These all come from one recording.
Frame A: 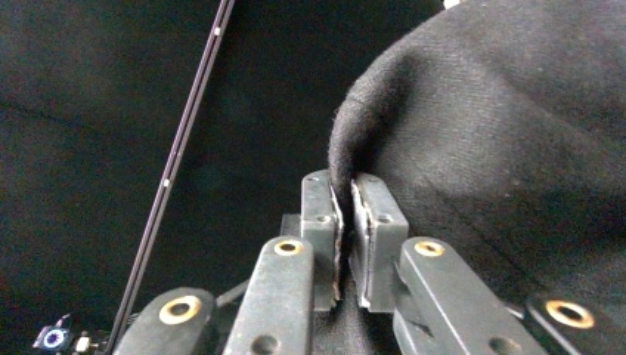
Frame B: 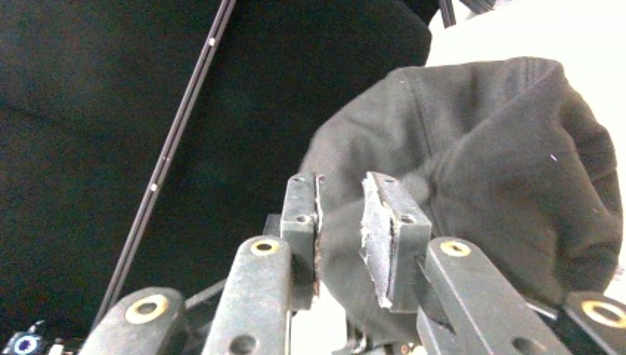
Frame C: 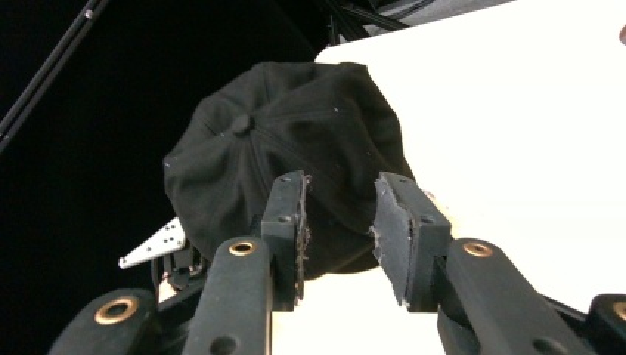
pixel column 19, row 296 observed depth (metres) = 0.968
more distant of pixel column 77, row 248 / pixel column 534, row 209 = pixel column 77, row 248
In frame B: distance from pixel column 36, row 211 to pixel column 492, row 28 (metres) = 1.287
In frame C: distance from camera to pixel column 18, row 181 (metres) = 0.901
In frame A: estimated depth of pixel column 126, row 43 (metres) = 0.936
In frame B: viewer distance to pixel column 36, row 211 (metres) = 0.984
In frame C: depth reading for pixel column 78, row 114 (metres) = 0.952
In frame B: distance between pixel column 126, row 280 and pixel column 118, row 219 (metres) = 0.223
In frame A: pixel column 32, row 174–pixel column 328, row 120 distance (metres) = 0.950
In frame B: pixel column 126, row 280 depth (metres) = 1.108
